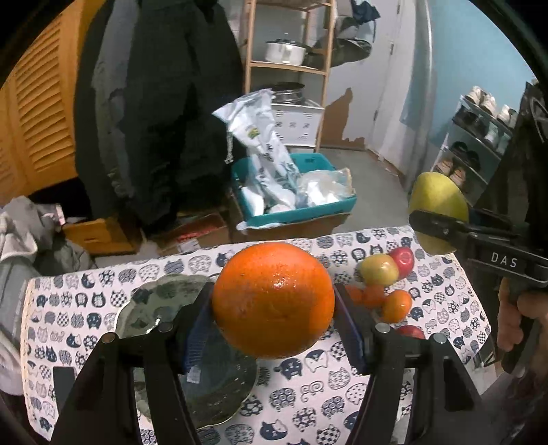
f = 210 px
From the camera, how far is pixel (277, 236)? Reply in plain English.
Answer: It's 22.9 in away.
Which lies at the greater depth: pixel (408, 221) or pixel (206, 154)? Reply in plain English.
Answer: Pixel (408, 221), I'd say.
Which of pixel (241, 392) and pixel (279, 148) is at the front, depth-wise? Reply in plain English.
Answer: It's pixel (241, 392).
